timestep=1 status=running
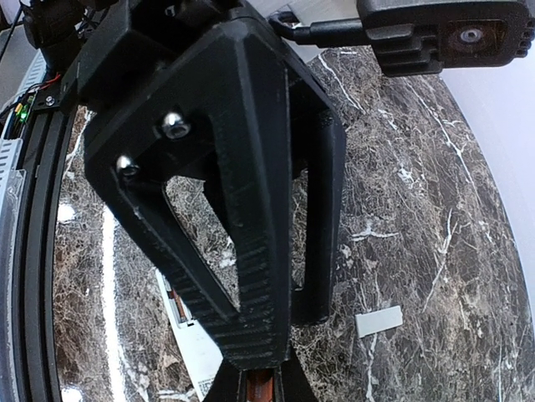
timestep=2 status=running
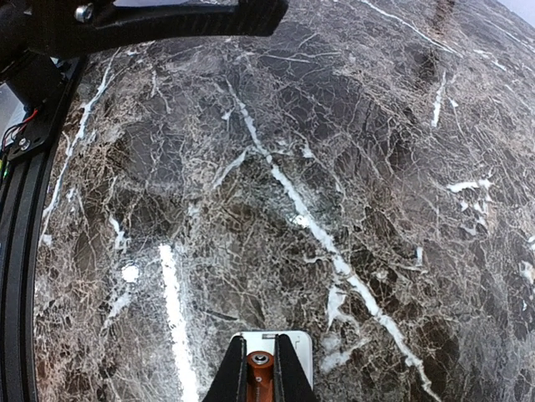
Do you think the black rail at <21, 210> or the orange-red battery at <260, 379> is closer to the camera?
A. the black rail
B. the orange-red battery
B
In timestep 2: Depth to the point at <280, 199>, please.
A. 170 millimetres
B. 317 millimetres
A
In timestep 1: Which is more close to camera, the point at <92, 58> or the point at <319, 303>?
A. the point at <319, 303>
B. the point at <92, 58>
B
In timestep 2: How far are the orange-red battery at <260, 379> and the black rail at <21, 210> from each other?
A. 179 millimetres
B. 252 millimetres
B
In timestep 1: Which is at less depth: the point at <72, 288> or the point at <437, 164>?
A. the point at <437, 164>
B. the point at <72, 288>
B
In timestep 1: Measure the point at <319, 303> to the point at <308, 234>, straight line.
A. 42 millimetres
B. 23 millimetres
B
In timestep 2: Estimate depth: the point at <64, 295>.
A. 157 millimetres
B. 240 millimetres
A
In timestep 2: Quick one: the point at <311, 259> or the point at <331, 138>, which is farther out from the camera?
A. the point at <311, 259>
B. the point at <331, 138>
B
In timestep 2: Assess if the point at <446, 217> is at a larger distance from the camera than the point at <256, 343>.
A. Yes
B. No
A
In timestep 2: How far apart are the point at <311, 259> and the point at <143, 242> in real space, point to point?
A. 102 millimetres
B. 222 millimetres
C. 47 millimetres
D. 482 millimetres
A
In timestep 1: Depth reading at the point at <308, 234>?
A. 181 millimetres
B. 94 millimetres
B
